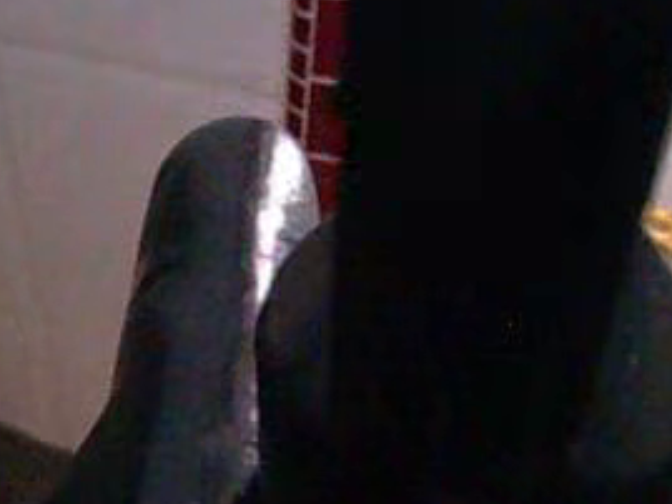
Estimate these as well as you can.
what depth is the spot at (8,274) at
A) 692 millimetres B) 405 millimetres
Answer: A) 692 millimetres
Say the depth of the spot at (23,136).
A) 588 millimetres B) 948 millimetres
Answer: A) 588 millimetres
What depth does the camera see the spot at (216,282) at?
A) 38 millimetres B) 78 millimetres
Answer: B) 78 millimetres
